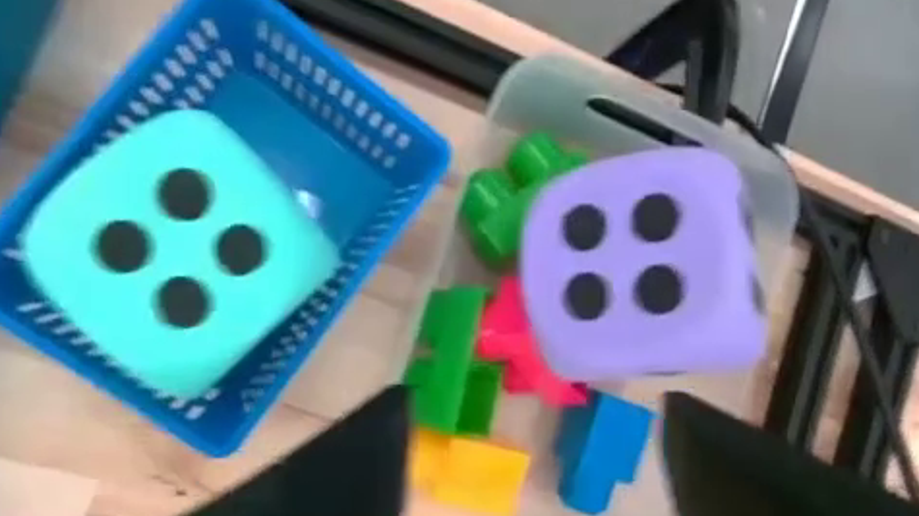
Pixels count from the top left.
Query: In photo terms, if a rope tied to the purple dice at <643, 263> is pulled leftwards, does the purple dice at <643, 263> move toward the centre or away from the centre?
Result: toward the centre
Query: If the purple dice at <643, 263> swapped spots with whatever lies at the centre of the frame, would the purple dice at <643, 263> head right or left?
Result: left
